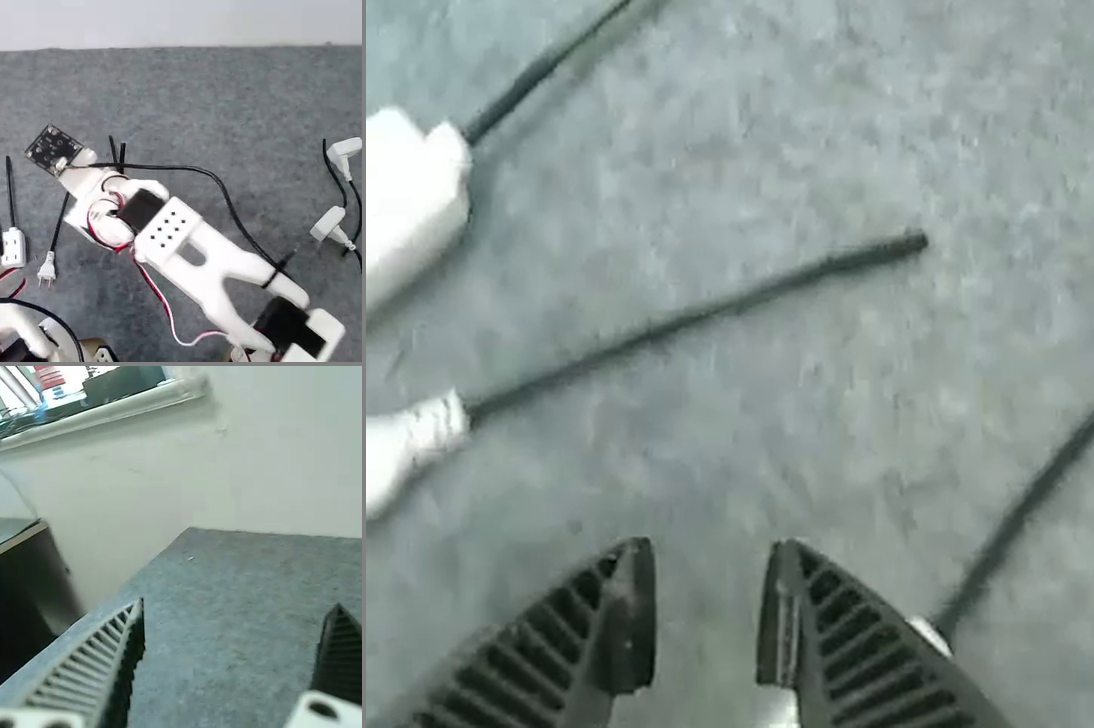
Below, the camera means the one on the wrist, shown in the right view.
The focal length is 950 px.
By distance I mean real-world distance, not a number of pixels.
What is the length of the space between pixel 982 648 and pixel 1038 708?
1.9cm

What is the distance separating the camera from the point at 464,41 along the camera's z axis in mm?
272

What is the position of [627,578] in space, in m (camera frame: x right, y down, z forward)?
(-0.013, 0.027, 0.120)

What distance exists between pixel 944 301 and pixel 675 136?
87 millimetres

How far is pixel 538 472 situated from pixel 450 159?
82mm

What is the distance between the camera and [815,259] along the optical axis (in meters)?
0.261

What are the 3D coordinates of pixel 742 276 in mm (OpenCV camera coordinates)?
(3, -23, 258)

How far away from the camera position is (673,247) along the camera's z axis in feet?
0.850

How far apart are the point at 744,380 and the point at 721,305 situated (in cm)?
2.2

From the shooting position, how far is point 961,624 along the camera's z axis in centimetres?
23.5

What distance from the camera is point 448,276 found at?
25.3cm

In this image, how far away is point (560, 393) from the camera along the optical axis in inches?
9.68

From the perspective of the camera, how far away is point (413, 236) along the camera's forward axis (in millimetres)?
238

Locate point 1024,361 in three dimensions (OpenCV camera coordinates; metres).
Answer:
(0.079, -0.001, 0.256)

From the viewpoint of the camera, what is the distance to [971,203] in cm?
26.9

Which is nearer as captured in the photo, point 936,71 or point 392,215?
point 392,215

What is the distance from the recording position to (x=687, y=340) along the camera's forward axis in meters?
0.252

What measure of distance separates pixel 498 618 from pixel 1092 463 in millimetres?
156

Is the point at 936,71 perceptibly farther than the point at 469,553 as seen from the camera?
Yes

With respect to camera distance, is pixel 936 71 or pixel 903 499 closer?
pixel 903 499

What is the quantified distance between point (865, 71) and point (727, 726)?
0.182m
